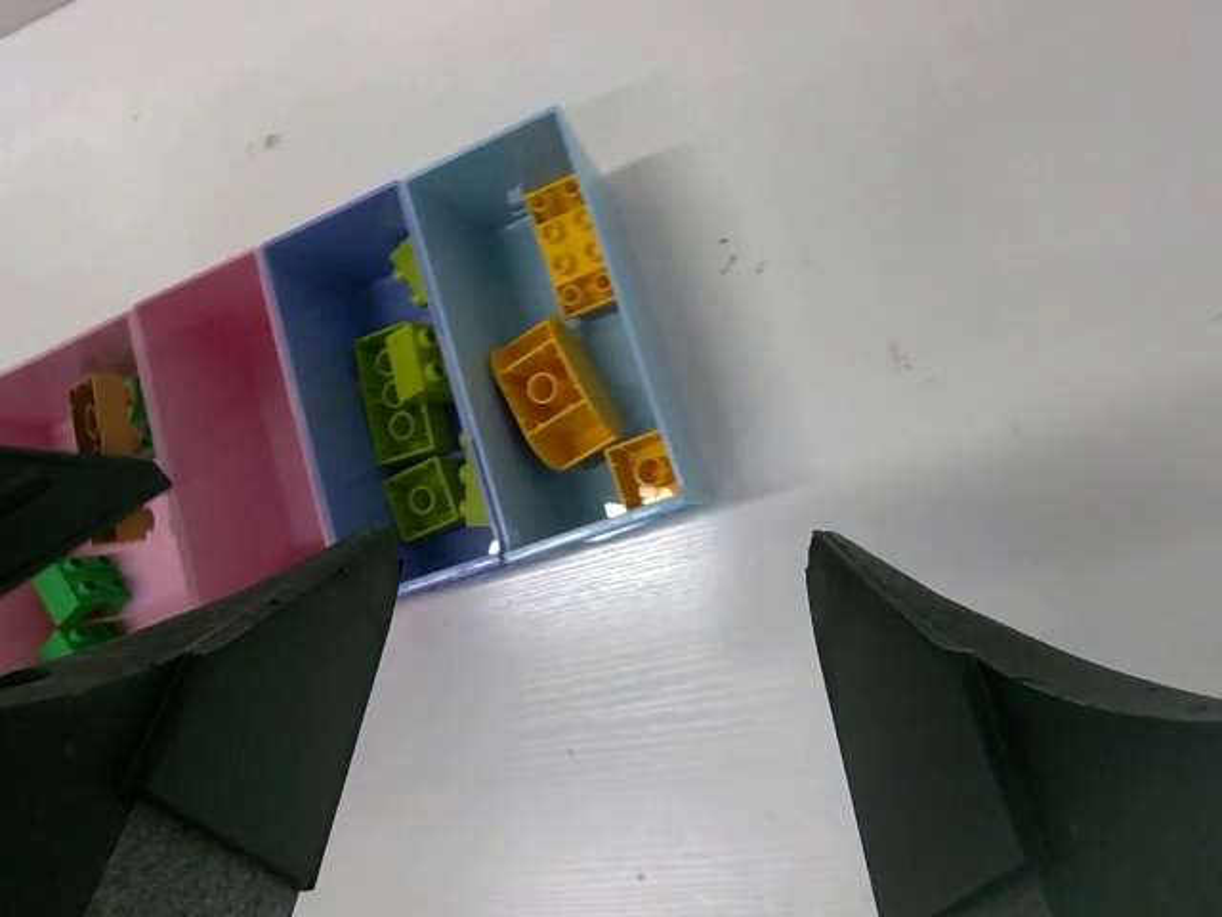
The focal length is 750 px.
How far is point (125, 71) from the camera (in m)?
0.45
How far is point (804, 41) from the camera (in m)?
0.34
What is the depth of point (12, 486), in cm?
24.6
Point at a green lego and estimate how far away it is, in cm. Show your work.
Location: (422, 495)
Edge pixels: (416, 465), (439, 532)
Apparent span = sqrt((439 - 416)^2 + (532 - 465)^2) = 71 px
Physical span: about 3.3 cm
Distance from the camera = focal length * physical span / apparent span = 750 * 3.3 / 71 = 34.9 cm
